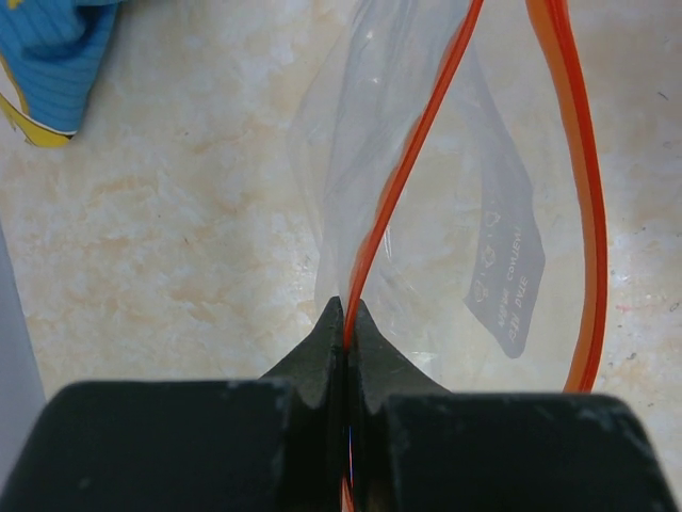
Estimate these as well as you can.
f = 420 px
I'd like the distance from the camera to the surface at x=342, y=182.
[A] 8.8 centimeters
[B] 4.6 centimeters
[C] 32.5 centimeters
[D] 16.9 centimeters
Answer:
C
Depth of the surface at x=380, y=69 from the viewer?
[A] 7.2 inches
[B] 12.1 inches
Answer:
B
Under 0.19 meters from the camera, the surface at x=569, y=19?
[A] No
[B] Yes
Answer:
A
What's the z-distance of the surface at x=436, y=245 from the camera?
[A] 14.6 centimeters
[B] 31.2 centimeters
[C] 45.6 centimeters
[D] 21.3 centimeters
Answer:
B
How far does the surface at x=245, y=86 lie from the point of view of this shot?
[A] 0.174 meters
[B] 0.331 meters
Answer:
B
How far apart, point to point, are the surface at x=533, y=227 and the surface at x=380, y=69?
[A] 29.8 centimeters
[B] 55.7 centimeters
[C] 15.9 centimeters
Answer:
C
